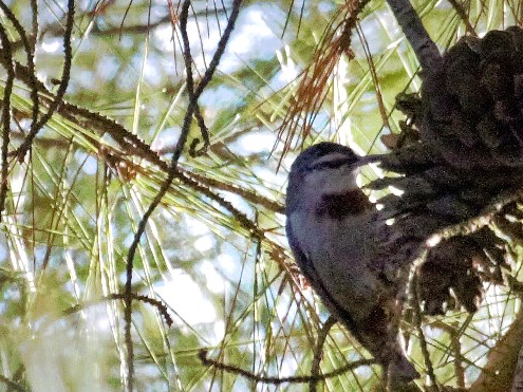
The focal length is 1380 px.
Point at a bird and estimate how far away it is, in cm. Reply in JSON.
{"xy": [346, 249], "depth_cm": 74.1}
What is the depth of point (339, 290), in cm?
72.1
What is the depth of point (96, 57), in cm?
79.3
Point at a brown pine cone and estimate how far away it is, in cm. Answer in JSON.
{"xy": [501, 106], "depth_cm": 53.8}
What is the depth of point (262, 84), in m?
0.761
